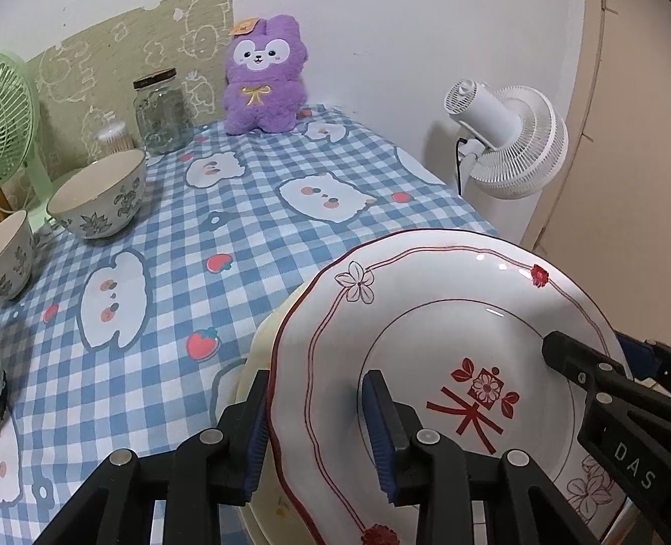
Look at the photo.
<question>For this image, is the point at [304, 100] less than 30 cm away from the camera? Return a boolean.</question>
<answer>False</answer>
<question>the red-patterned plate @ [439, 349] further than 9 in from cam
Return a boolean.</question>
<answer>False</answer>
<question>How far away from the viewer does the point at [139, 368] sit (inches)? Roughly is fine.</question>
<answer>7</answer>
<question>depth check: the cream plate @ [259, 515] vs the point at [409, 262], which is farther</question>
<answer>point at [409, 262]</answer>
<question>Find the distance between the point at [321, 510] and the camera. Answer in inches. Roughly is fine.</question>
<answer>3</answer>
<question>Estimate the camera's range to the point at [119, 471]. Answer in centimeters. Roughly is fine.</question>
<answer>5</answer>
